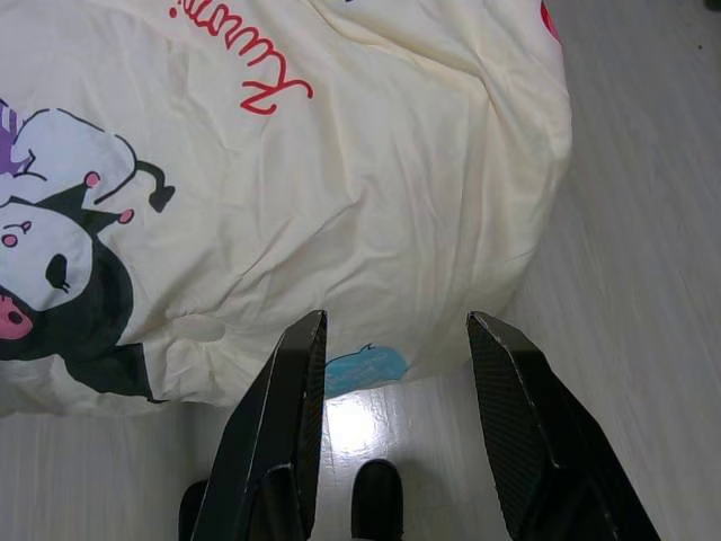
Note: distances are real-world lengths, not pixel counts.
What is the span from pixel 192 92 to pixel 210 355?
19.2cm

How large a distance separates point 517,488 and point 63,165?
1.101 ft

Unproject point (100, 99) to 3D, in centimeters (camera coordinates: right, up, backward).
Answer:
(-18.2, 11.6, -31.9)

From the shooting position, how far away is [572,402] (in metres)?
0.08

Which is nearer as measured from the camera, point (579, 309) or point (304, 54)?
point (304, 54)

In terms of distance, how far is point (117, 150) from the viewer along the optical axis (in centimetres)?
30.8

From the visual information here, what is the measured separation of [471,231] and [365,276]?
3.11 inches

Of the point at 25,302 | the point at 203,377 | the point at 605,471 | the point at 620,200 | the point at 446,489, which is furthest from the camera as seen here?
the point at 620,200

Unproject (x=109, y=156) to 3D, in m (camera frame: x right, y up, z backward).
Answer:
(-0.169, 0.074, -0.307)

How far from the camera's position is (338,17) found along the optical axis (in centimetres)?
32.4

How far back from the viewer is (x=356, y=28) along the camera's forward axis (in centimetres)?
32.0

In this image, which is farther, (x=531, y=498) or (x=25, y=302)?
(x=25, y=302)

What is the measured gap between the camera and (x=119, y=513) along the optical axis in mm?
636

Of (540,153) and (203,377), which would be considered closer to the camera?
(540,153)

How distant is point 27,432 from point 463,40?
786mm

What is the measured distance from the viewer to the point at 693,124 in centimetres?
80.6

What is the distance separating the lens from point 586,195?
0.76 meters

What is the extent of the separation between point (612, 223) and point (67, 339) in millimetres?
747

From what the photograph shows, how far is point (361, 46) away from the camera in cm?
31.7

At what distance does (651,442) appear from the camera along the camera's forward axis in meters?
0.62

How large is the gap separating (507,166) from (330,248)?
0.13 m

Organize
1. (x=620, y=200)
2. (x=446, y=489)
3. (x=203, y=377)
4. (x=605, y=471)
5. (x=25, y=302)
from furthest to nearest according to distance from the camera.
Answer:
(x=620, y=200), (x=446, y=489), (x=203, y=377), (x=25, y=302), (x=605, y=471)

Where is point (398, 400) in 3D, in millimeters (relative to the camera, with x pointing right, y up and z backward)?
(55, -196, -667)
